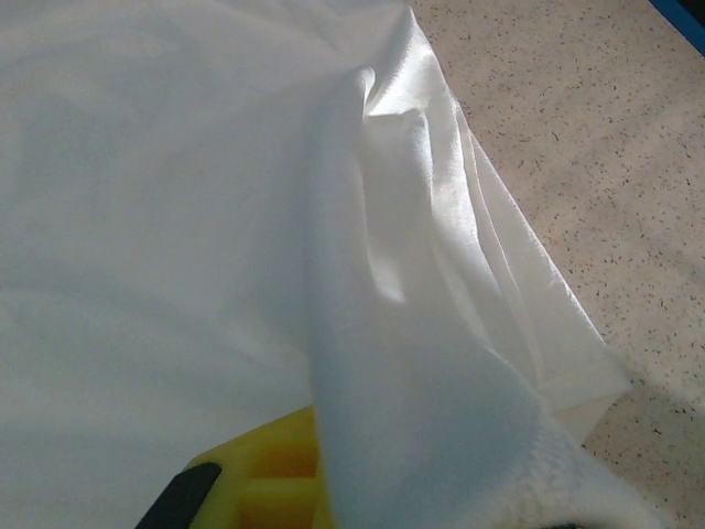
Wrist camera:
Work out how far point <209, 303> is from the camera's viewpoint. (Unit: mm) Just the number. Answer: 242
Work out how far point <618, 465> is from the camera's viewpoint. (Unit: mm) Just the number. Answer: 260
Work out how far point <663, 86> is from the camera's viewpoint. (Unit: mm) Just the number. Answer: 372
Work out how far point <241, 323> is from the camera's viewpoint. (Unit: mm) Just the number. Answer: 242
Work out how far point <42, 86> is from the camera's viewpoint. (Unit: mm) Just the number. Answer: 261
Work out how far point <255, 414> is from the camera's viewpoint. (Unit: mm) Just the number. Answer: 229
